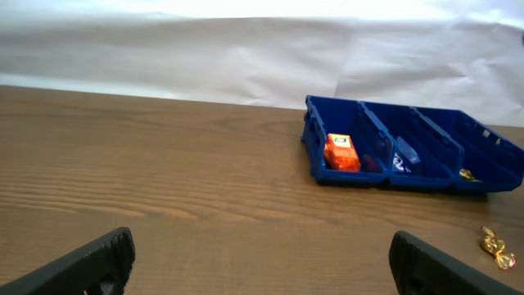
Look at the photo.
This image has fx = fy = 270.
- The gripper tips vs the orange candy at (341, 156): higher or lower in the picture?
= lower
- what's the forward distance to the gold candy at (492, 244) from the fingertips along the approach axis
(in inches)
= 7.0
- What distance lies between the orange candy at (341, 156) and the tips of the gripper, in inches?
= 12.5
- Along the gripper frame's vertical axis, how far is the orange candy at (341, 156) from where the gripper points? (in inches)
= down 4.3
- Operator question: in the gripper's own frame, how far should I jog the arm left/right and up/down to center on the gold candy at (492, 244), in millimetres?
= right 272, then down 170
